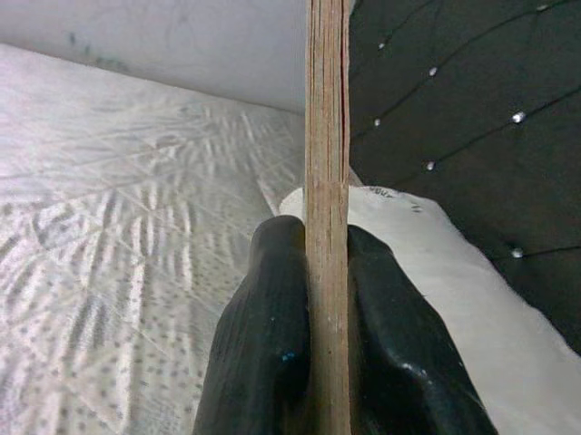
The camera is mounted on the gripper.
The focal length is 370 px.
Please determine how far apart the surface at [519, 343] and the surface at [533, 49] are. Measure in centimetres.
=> 52.8cm
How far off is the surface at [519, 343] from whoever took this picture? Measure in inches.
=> 17.8in
